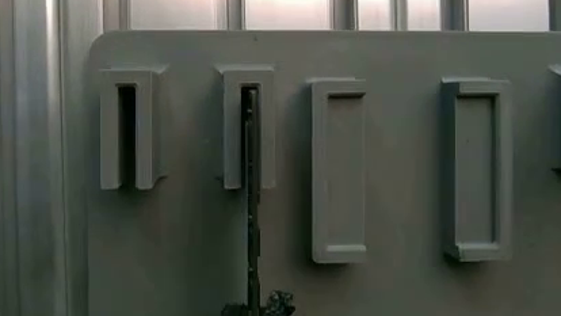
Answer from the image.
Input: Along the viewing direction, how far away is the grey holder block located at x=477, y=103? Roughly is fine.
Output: Maybe 17 cm.
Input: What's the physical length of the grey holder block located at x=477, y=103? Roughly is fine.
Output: 6 cm.
